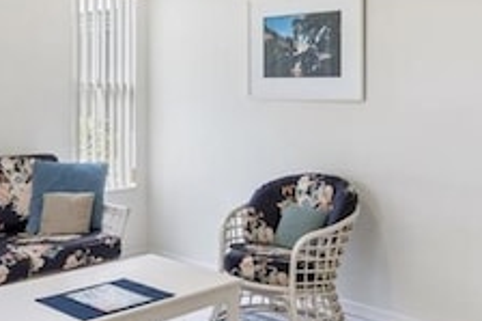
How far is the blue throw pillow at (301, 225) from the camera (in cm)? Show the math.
Edge pixels: (278, 223), (325, 223)
Physical size ~ 27.3 cm
Apparent size = 325 - 278 = 47 px
Focal length ~ 660 px
Distance = focal length * physical size / apparent size = 660 * 27.3 / 47 = 383.4 cm
